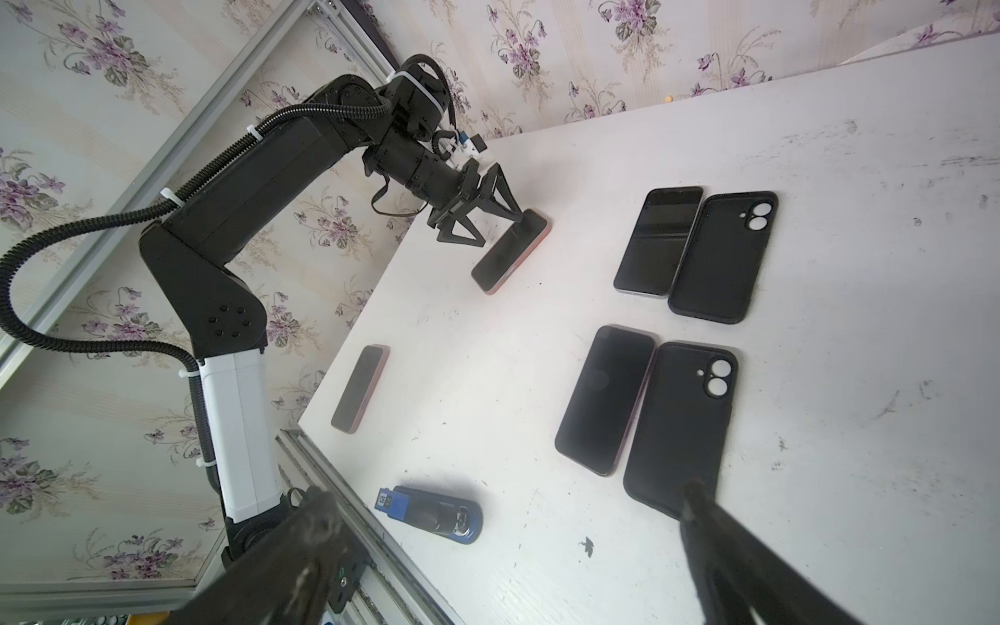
- wondering how long the bare black slab phone at (x=616, y=365) is
- It measures roughly 145 mm.
- In the real world, how wide is the bare black slab phone at (x=616, y=365)?
- About 66 mm.
- What distance separates the black case at (x=724, y=254) from the camera?
- Close to 383 mm.
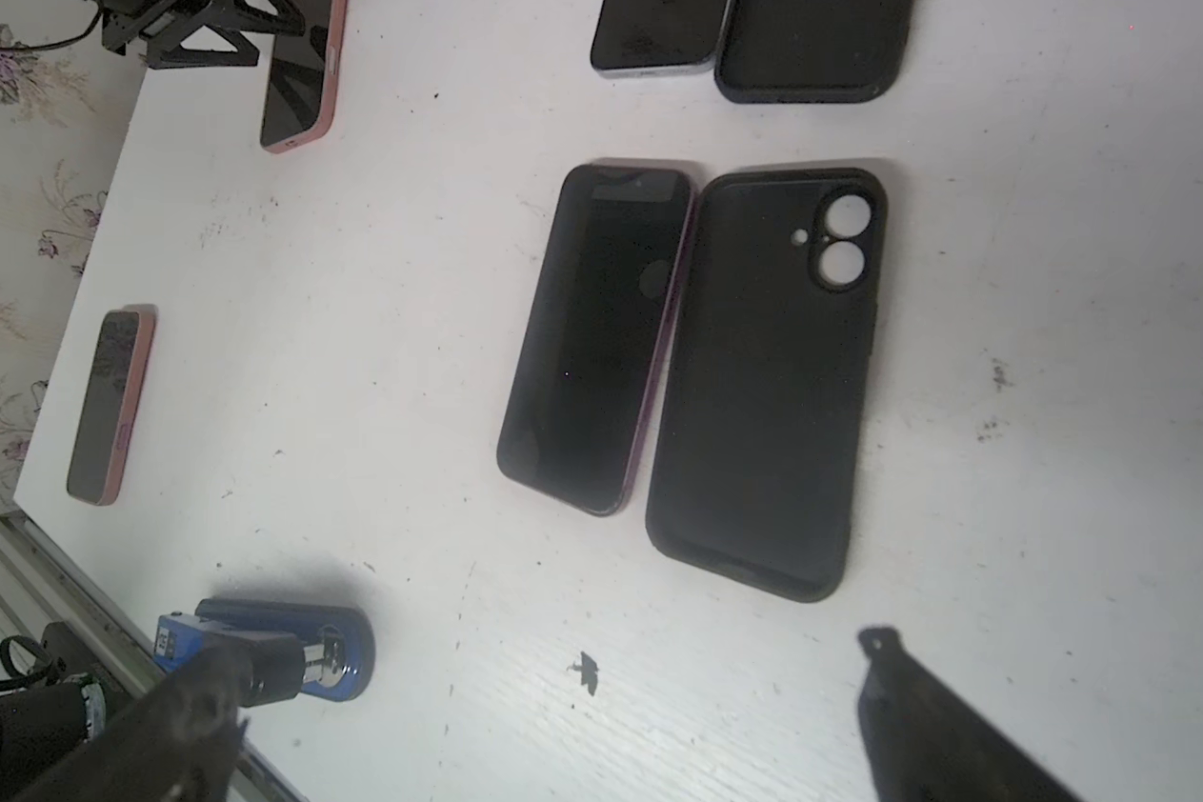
- wondering how long the phone at (x=576, y=404) is
- It measures roughly 146 mm.
- In the real world, how wide is the case at (x=749, y=511)?
- About 73 mm.
- What distance separates the phone at (x=576, y=404) from the camera?
- Close to 292 mm.
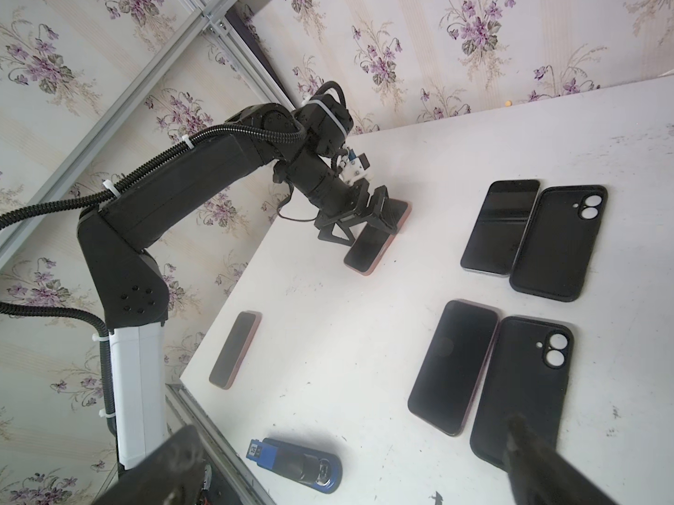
- What distance separates the bare black slab phone at (x=447, y=378) from the camera?
- Close to 377 mm.
